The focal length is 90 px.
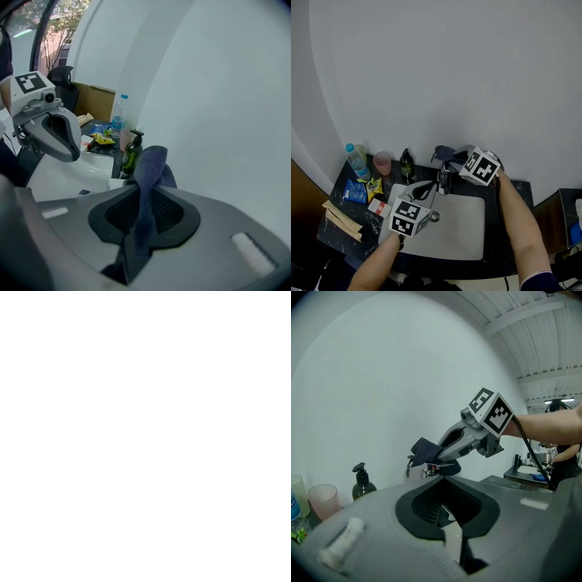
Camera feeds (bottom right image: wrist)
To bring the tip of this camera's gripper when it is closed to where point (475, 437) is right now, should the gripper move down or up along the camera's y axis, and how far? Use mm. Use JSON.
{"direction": "up", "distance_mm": 50}

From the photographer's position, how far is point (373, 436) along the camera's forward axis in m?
0.21

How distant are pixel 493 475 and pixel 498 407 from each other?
531 mm

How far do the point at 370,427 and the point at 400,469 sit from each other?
0.494ft

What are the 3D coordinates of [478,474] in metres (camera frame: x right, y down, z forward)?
(0.239, 0.218, 0.433)

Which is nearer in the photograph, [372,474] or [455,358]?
[372,474]

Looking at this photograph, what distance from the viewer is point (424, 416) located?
0.28m

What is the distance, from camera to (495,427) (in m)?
0.13

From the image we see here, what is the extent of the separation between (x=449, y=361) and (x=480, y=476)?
646 mm

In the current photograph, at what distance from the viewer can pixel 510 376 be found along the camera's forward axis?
93.4 cm

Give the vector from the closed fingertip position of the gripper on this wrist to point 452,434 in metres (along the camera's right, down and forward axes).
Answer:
(0.026, -0.056, 0.116)

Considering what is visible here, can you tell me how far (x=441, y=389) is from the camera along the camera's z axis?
31.5 centimetres

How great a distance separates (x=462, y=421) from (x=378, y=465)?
265 millimetres

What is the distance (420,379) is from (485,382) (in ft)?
1.60

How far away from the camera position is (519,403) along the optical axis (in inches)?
44.85

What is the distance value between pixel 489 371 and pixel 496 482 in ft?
2.74

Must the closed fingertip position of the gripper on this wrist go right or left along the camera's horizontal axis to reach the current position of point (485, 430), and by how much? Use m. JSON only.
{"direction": "right", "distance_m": 0.075}

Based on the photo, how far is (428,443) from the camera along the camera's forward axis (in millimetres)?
188

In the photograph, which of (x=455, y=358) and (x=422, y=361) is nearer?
(x=422, y=361)

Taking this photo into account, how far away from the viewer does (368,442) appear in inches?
8.02

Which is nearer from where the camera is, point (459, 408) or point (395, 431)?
point (395, 431)

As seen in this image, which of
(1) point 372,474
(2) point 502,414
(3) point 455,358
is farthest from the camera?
(3) point 455,358

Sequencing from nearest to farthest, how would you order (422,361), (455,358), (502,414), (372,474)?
1. (502,414)
2. (372,474)
3. (422,361)
4. (455,358)

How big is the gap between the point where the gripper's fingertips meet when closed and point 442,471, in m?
0.10

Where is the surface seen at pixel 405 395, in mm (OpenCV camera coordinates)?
(-98, -129, 252)

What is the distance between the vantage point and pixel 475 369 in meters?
0.44

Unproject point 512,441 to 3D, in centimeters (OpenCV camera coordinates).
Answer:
(86.0, 6.5, 76.2)
